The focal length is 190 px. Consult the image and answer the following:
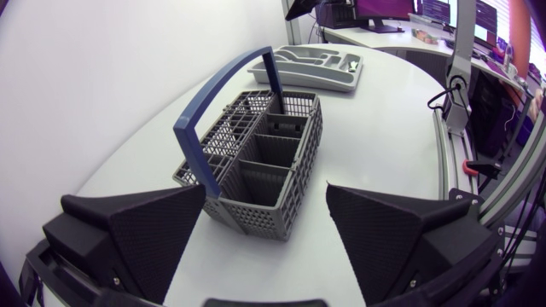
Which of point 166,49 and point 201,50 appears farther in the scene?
point 201,50

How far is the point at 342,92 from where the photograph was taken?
0.521 m

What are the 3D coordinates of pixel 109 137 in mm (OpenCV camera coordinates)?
(-559, -6, 531)

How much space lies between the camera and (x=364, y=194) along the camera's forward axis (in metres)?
0.072

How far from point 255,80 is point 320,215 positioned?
1.783 feet

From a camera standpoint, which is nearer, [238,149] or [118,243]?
[118,243]

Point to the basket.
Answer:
[256, 162]

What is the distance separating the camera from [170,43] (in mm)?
641

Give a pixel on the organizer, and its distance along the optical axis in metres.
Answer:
[311, 69], 0.591 metres

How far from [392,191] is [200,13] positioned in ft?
3.060

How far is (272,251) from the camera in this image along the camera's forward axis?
247 millimetres

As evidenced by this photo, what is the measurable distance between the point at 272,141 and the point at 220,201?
0.385 feet

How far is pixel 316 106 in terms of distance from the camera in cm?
29.5

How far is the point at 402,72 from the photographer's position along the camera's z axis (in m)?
0.559

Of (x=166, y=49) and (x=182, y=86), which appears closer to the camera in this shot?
(x=166, y=49)

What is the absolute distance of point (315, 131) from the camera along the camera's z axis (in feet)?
0.979

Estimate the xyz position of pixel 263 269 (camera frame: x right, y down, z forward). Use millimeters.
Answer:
(-3, 183, 229)

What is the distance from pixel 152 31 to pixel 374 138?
0.797m

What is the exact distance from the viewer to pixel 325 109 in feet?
1.554
